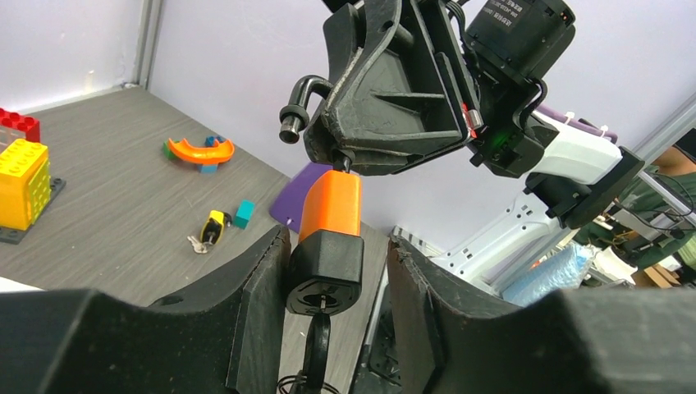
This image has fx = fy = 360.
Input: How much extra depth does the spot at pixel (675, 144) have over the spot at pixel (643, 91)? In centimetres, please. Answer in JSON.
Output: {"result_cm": 10.1}
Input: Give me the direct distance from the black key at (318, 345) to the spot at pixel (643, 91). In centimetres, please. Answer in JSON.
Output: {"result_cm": 79.6}
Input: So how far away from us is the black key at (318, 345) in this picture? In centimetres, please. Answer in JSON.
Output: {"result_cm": 10.7}
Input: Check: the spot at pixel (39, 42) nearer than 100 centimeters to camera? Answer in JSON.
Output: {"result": true}
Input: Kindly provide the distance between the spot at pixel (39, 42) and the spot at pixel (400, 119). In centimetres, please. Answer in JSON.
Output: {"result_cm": 74.1}
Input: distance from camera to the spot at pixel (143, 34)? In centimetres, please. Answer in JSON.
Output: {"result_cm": 79.9}
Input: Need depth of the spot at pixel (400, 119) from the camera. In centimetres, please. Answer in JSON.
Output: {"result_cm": 16.7}
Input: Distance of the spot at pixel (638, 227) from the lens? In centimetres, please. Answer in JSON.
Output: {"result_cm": 83.1}
